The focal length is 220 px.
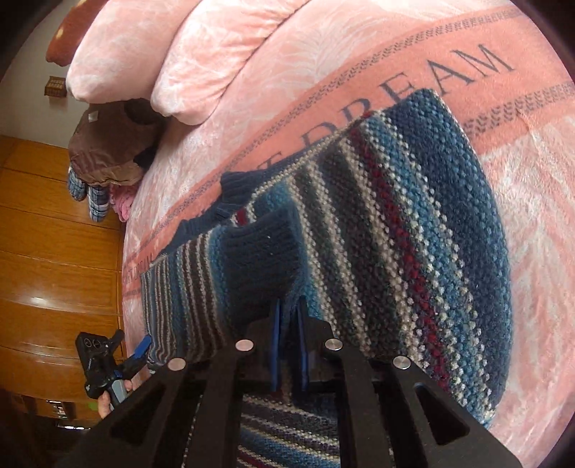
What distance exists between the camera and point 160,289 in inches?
10.96

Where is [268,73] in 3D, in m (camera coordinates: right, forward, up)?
(-0.026, 0.241, 0.241)

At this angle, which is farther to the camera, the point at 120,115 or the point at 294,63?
the point at 120,115

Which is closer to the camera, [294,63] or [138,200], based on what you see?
[294,63]

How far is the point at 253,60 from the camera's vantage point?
280mm

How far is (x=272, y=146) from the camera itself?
207mm

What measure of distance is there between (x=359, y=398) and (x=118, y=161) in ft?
2.643

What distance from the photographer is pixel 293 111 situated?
197 millimetres

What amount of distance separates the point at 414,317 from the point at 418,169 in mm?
67

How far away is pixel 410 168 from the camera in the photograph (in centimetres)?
8.9

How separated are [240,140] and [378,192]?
0.210 m

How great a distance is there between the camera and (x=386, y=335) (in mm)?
89

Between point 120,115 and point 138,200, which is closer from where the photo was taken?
point 120,115

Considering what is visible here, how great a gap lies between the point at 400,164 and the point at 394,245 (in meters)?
0.040

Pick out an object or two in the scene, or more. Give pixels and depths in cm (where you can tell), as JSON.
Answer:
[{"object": "bed", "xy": [359, 54]}, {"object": "striped sweater", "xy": [413, 230], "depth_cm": 8.5}]

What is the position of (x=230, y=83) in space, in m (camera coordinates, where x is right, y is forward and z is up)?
(-0.104, 0.311, 0.293)

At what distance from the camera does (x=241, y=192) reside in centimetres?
20.1

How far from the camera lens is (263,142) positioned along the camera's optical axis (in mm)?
218
